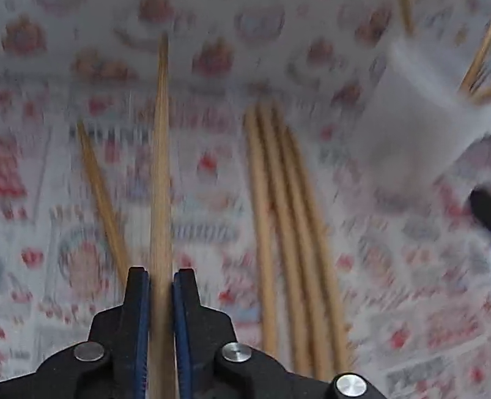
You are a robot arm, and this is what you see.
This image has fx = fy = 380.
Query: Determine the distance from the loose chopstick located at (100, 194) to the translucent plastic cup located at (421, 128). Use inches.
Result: Close to 8.0 inches.
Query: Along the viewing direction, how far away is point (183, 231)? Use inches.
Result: It's about 7.8 inches away.
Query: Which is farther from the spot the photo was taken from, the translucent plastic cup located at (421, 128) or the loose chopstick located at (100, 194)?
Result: The translucent plastic cup is farther.
